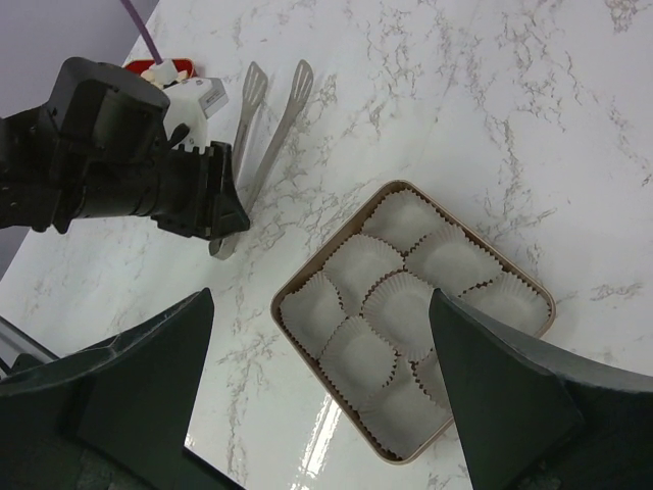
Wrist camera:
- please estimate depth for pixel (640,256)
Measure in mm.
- approx. 334 millimetres
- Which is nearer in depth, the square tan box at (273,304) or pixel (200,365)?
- pixel (200,365)
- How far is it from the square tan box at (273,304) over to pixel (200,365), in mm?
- approx. 249 millimetres
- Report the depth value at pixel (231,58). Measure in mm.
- approx. 607 millimetres
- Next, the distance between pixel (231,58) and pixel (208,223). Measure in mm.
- approx. 330 millimetres
